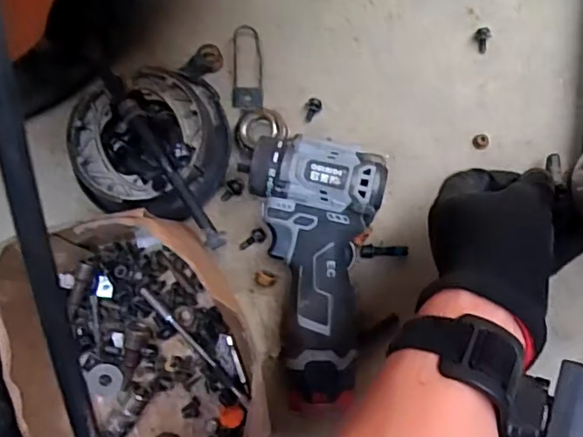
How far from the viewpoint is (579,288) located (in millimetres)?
448

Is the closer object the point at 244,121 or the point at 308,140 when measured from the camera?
the point at 308,140

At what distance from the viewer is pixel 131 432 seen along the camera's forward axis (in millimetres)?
470

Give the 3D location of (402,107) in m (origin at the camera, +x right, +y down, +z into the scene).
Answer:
(0.095, -0.095, 0.495)

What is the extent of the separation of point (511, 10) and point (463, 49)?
53 millimetres

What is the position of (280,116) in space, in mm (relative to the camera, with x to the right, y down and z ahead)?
(-9, -86, 495)

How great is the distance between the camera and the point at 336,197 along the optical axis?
432mm

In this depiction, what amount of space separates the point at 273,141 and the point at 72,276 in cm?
19.8

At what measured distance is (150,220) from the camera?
1.324 ft

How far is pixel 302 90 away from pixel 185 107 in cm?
10.4

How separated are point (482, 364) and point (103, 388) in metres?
0.35

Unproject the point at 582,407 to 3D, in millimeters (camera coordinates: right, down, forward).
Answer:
(126, 82, 244)

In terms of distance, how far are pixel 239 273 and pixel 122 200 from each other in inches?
4.30

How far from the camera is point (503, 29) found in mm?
490

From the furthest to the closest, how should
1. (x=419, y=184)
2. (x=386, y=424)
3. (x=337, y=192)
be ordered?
(x=419, y=184) > (x=337, y=192) > (x=386, y=424)

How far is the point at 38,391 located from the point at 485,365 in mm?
319

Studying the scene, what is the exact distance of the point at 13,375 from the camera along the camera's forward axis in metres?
0.40

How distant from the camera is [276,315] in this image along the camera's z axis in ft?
1.55

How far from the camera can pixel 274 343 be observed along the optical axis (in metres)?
0.46

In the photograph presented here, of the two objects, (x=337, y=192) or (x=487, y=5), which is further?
(x=487, y=5)

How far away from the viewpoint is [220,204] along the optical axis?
49.9 centimetres

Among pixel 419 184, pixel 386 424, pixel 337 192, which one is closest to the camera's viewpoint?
pixel 386 424
